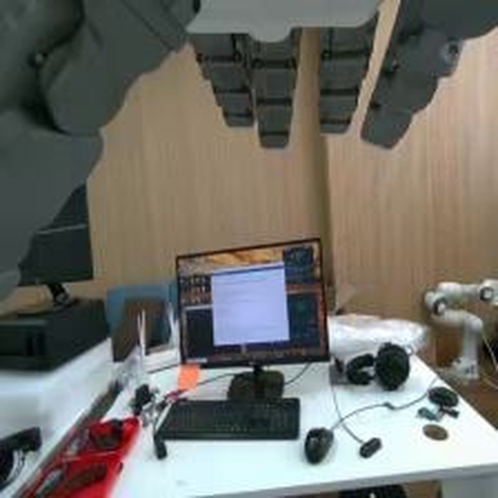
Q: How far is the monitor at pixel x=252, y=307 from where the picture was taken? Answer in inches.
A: Around 42.5 in.
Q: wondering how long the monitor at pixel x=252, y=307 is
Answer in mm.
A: Around 511 mm.
